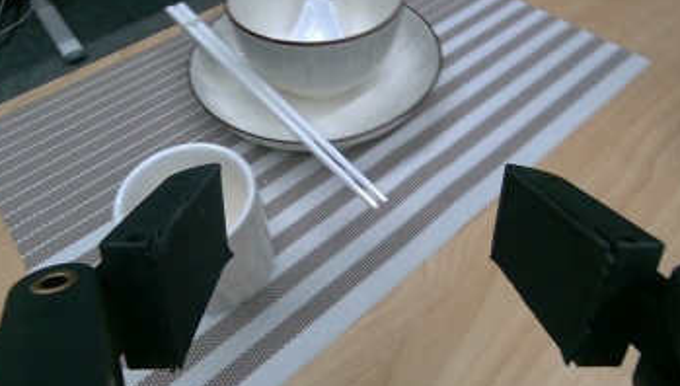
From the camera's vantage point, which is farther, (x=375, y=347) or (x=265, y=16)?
(x=265, y=16)

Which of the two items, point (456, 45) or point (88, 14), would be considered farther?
point (88, 14)

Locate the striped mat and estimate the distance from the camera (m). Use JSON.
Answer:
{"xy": [61, 160], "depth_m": 0.297}

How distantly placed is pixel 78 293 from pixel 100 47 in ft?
6.207

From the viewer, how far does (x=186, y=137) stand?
308 millimetres

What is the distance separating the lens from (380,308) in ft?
0.746

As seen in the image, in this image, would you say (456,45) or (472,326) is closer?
(472,326)

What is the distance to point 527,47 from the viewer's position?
361 millimetres

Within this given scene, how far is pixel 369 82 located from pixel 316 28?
5.5cm

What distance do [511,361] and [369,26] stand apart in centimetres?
23.2

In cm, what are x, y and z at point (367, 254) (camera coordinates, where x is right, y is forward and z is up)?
(1.6, 24.7, -3.6)

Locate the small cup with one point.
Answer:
[240, 213]

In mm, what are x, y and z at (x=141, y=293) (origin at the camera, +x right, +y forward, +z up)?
(-35, 74, -18)

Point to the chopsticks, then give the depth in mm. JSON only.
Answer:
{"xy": [277, 112], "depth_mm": 264}

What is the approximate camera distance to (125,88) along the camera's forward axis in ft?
1.121

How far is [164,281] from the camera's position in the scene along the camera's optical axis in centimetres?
7.5

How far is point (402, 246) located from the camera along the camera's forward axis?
0.821 ft

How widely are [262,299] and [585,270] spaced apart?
18.4 centimetres

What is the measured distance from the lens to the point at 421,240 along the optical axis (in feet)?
0.825

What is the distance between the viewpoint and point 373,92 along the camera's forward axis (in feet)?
1.046
